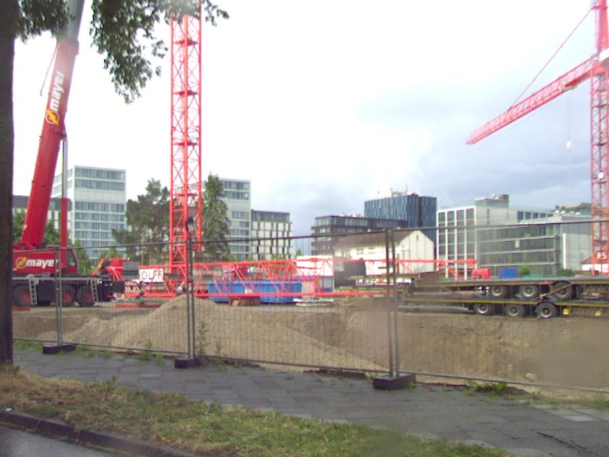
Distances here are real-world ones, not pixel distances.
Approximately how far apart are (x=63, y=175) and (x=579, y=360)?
3088 cm

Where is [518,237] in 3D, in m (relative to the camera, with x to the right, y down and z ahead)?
(2.39, 0.11, 8.30)

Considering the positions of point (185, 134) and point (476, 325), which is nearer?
point (476, 325)

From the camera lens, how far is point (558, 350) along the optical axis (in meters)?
30.3

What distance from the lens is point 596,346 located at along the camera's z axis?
29.8m

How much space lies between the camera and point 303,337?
30195 millimetres

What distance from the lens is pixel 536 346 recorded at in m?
30.9

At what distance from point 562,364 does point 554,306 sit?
3873mm

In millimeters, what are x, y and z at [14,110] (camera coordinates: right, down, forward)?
(-3766, -1498, 8567)

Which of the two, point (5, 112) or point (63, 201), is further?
point (63, 201)

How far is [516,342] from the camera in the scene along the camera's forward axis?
103ft

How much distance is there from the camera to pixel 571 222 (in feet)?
25.4

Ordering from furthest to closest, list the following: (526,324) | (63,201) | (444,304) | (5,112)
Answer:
(63,201) > (444,304) > (526,324) > (5,112)

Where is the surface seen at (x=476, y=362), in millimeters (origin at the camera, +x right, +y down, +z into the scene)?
(7438, 5755, 31544)

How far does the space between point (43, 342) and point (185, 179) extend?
157 feet

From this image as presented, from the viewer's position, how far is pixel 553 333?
31070mm

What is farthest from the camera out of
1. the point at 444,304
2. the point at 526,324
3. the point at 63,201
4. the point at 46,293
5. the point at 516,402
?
the point at 63,201

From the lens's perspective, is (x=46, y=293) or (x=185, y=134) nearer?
(x=46, y=293)

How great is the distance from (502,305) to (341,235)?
2669 centimetres

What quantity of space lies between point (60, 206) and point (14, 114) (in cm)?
3633

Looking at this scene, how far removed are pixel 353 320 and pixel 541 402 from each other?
1263cm

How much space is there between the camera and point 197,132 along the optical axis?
2442 inches

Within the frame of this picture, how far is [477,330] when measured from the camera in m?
32.8
